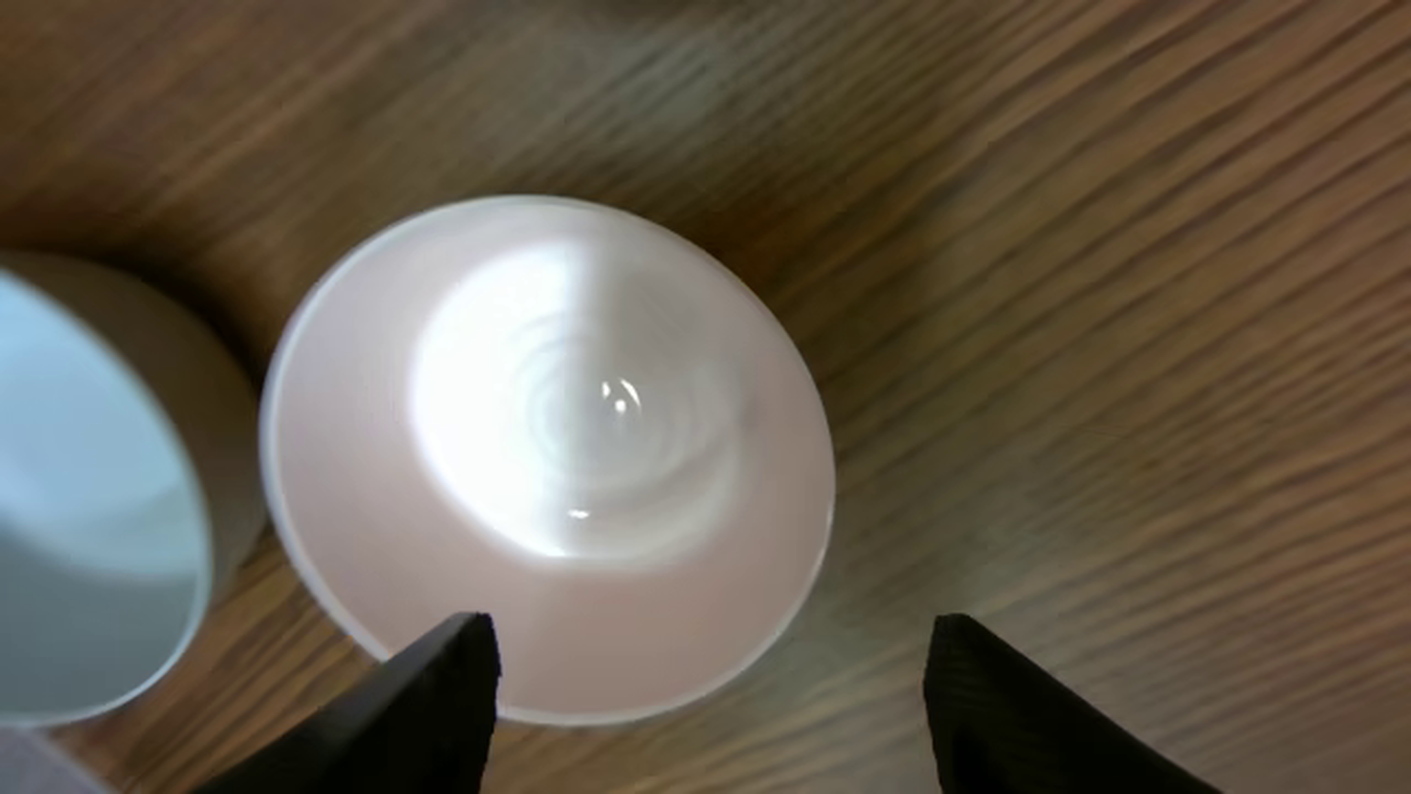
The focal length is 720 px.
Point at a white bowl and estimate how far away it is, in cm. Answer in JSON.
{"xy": [128, 462], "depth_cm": 20.7}
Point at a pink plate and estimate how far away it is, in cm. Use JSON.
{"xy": [545, 451], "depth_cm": 19.6}
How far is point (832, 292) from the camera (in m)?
0.182
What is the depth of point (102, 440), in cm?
20.5
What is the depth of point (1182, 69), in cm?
16.3
